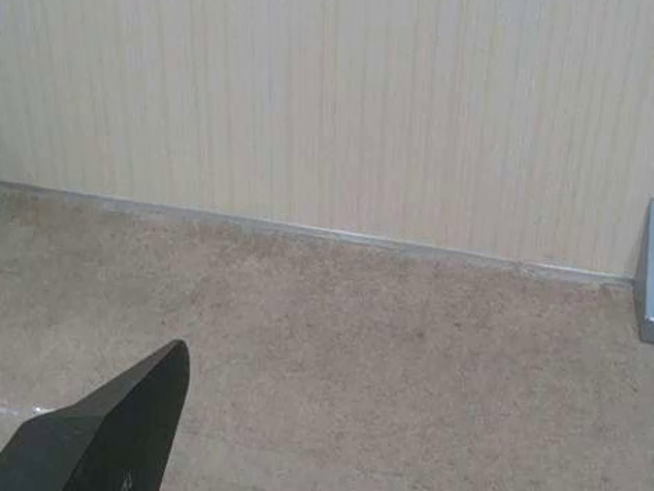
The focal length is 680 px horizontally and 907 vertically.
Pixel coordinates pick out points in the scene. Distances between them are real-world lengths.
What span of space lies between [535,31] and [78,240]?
2.301 ft

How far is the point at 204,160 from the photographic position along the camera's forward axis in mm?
1102

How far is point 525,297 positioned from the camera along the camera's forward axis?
97.8 centimetres

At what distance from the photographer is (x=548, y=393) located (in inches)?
31.91

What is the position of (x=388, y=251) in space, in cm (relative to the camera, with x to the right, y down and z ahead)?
(9.9, 0.9, 106.2)

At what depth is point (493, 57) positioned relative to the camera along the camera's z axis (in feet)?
3.156

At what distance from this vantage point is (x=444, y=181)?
1036mm

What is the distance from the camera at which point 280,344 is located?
87.3 centimetres

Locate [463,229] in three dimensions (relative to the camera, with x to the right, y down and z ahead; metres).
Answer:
(0.216, -0.018, 1.054)

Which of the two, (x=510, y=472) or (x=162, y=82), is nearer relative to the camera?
(x=510, y=472)

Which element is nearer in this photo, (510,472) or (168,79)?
(510,472)

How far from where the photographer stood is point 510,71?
0.964 m

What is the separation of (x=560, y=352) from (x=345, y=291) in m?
0.307

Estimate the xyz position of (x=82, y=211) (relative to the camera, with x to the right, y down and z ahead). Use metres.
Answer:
(-0.381, -0.037, 1.123)

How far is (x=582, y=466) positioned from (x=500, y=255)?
38.2 centimetres

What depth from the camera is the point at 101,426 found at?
0.339 feet

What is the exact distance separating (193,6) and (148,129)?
16.8 cm

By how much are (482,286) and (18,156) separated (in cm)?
75.7

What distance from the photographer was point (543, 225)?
1027 mm

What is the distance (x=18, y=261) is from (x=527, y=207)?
29.15 inches
